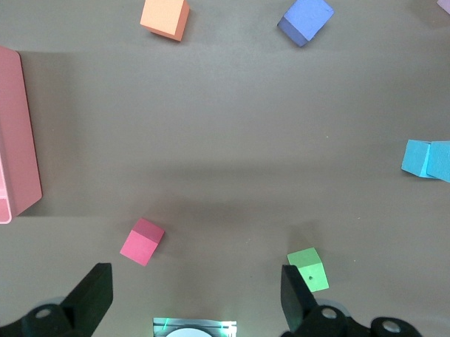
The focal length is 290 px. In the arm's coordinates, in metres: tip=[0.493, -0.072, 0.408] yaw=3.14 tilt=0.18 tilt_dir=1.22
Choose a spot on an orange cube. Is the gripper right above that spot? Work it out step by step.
Orange cube: at (165, 15)
Where the gripper would land: (223, 141)
Gap right in the image ~ -0.090 m
Gap up in the image ~ 0.220 m
Image right, in the arm's axes = (cos(yaw), sin(yaw)) = (cos(3.14), sin(3.14)) = (-1.000, 0.002)
Image up, in the arm's axes = (-sin(yaw), cos(yaw)) = (-0.002, -1.000)
Move = gap right * image right + gap up * image up = -0.090 * (-1.000, 0.002) + 0.220 * (-0.002, -1.000) = (0.090, -0.220) m
Goal = tip + move = (0.493, -0.072) + (0.090, -0.220) = (0.583, -0.292) m
Length of the move = sqrt(0.090**2 + (-0.220)**2) = 0.238 m
Lined up (within 0.02 m)? 0.238 >= 0.02, so no
